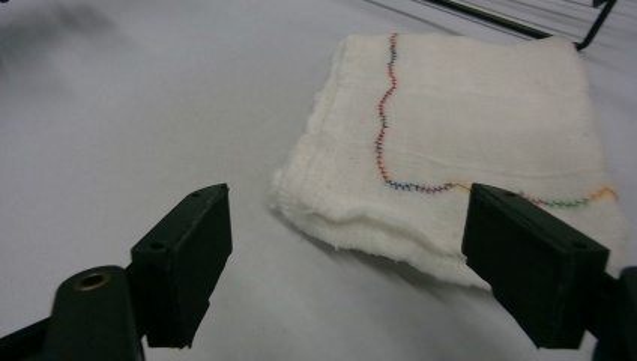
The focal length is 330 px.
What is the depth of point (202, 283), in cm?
7.7
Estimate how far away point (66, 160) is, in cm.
20.8
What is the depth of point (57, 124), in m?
0.231
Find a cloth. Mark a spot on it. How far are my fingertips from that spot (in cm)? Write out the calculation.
Where the fingertips would meet: at (343, 199), depth ≈ 11.2 cm
Cloth: at (448, 112), depth ≈ 16.1 cm
Forward = object depth − fingertip depth = 16.1 − 11.2 = 4.9 cm
Right of the fingertips ≈ 5.6 cm
Down from the fingertips ≈ -4.0 cm
Straight-line distance = √(forward² + right² + down²) = √(4.9² + 5.6² + (-4.0)²) = 8.4 cm
